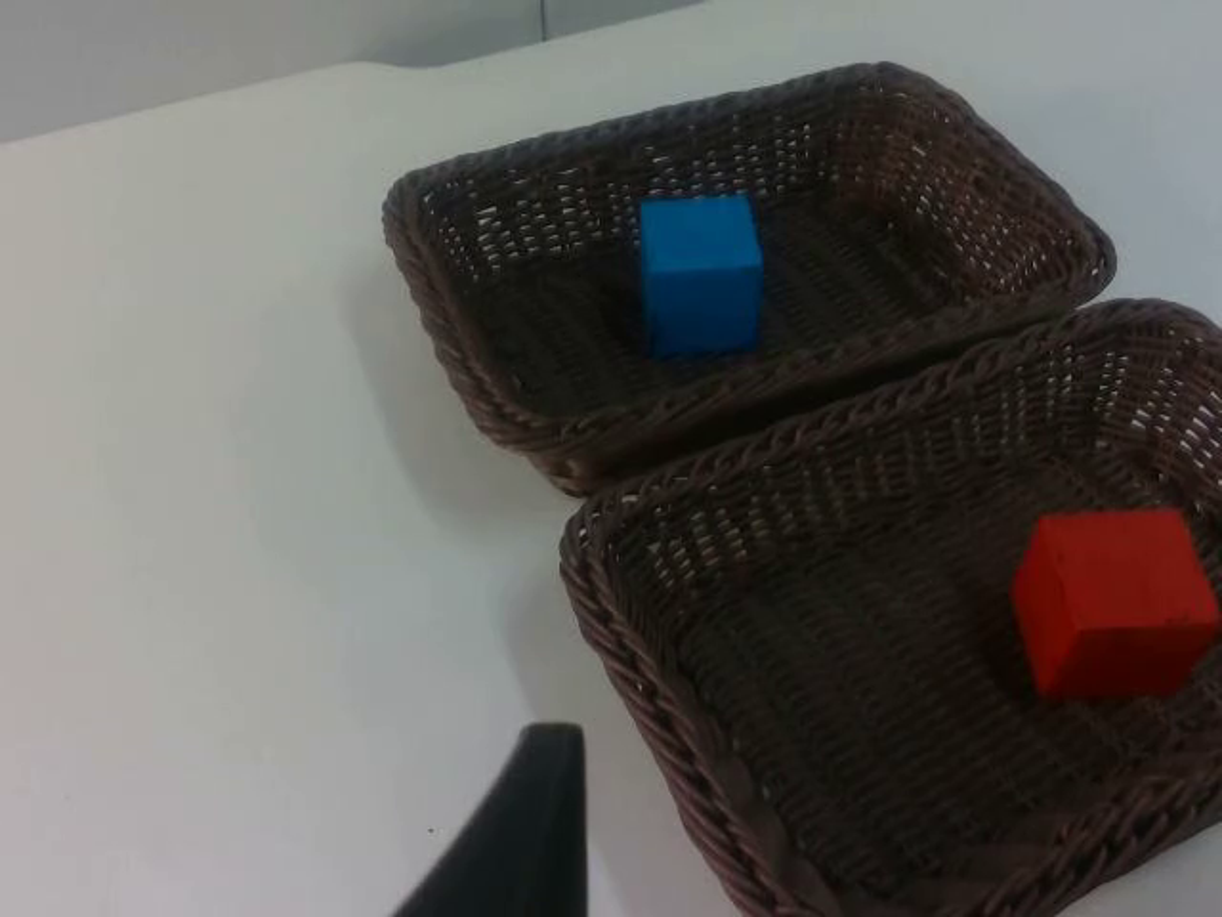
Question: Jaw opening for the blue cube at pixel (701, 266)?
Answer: 5.1 centimeters

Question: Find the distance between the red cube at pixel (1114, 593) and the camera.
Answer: 40.2 centimeters

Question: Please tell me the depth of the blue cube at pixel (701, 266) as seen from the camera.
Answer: 50.3 centimeters

